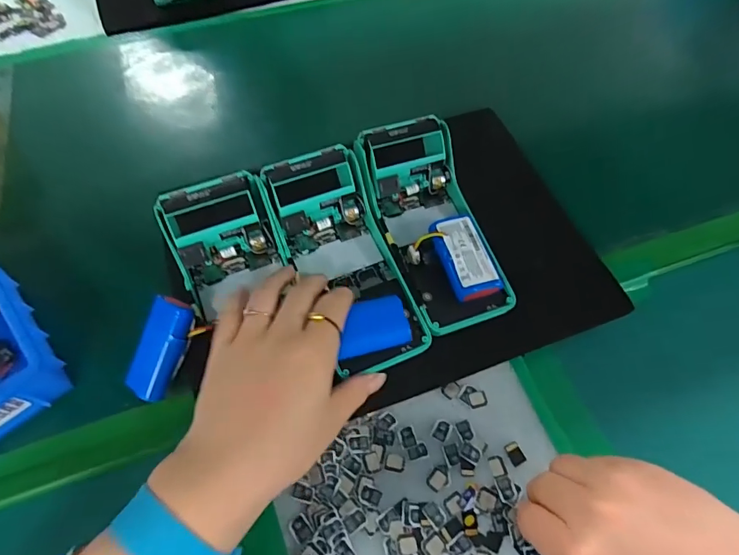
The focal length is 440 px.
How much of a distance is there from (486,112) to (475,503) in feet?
1.183

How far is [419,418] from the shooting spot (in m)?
0.322

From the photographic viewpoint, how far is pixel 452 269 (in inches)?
12.75

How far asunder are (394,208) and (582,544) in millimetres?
266

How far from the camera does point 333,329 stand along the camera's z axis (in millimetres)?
267

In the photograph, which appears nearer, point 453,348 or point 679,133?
point 453,348

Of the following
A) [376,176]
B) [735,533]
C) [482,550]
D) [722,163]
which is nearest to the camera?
[735,533]

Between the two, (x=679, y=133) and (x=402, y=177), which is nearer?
(x=402, y=177)

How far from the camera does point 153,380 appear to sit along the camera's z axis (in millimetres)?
295

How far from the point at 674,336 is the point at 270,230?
44.3cm

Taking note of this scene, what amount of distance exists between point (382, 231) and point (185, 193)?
0.486 feet

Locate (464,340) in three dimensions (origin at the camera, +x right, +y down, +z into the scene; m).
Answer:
(0.071, 0.046, 0.322)

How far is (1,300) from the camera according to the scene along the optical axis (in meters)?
0.291

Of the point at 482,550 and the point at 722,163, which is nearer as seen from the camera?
the point at 482,550

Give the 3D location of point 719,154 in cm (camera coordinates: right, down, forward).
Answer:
(48.6, -17.1, 60.5)

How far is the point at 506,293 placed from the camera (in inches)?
13.05

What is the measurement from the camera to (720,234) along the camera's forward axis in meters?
0.397

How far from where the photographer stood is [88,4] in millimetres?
552

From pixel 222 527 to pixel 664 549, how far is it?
210mm

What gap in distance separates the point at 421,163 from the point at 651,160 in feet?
1.719

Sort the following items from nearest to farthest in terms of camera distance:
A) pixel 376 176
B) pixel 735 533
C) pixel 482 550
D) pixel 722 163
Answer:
pixel 735 533 < pixel 482 550 < pixel 376 176 < pixel 722 163

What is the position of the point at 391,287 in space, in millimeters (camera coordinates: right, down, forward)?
(17, 8, 335)

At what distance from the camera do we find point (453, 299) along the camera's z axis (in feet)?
1.074
